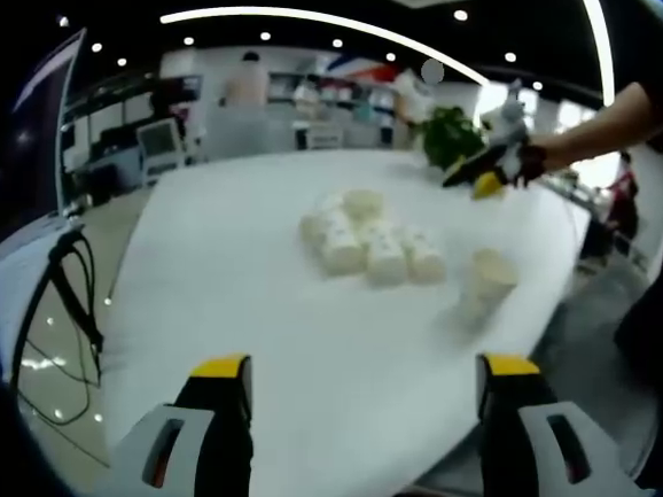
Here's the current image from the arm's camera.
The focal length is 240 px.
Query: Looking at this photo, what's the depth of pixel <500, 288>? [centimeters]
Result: 21.8 cm
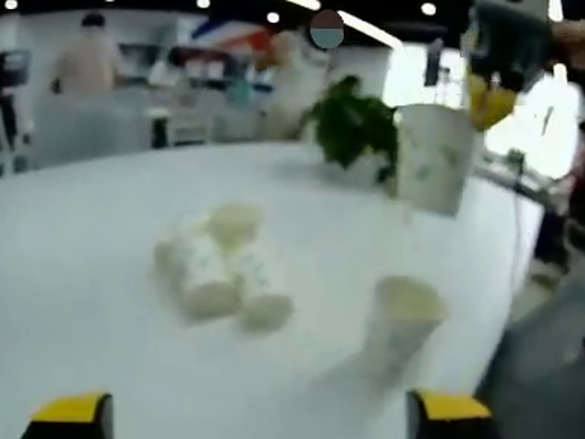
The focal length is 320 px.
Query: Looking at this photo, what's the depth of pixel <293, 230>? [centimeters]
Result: 59.1 cm
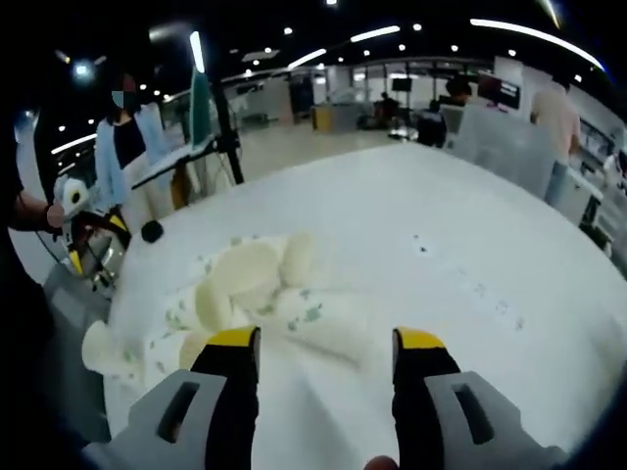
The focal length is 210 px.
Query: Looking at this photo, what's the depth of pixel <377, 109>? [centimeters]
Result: 455.9 cm
